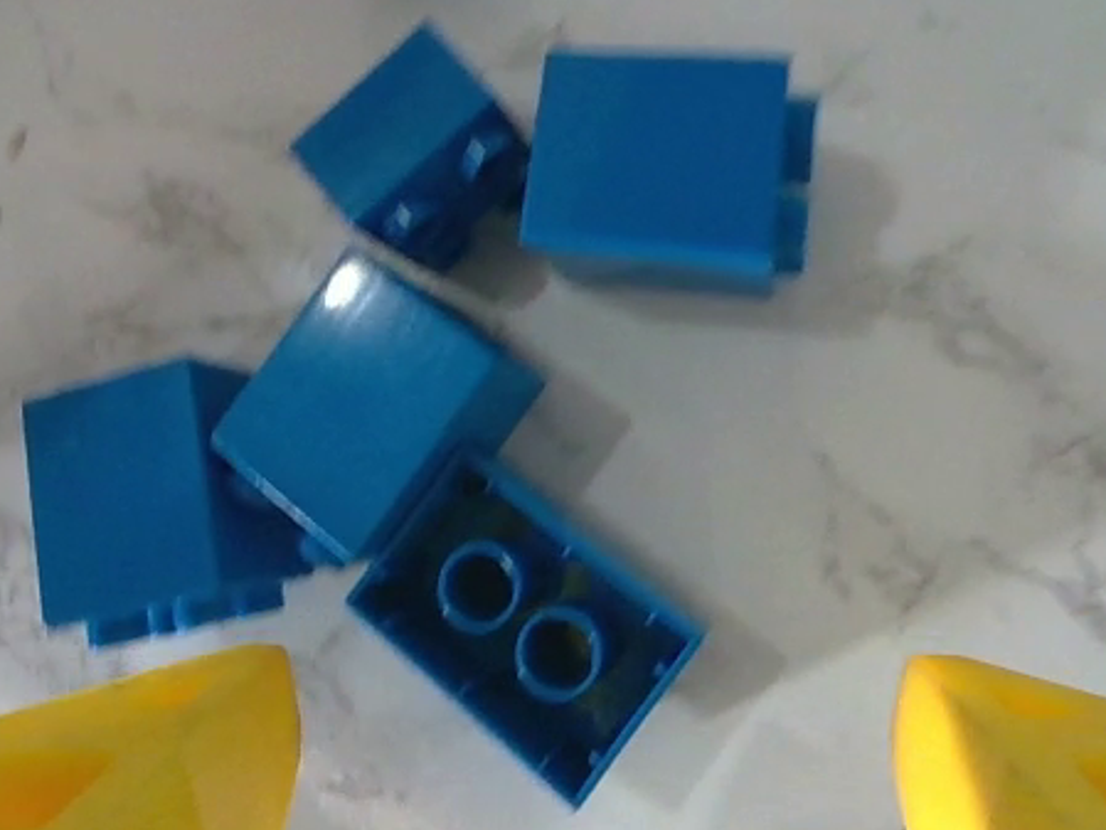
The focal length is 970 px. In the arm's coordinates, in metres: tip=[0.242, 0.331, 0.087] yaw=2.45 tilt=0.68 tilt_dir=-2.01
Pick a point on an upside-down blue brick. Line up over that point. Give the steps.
Upside-down blue brick: pixel (523, 624)
Spot straight below the gripper: (668, 649)
Offset right in the picture ≈ -0.024 m
Offset up in the picture ≈ 0.002 m
Picture right, in the arm's axes = (cos(yaw), sin(yaw)) = (cos(2.45), sin(2.45)) = (-0.770, 0.638)
Picture up, in the arm's axes = (-sin(yaw), cos(yaw)) = (-0.638, -0.770)
Move = offset right · picture right + offset up · picture up = -0.024 · (-0.770, 0.638) + 0.002 · (-0.638, -0.770) = (0.017, -0.017) m
Goal = tip + move = (0.242, 0.331) + (0.017, -0.017) = (0.259, 0.314) m
Length of the move = √(0.017² + (-0.017)²) = 0.024 m
Lined up before the move (within 0.02 m)? 0.024 ≥ 0.02, so no
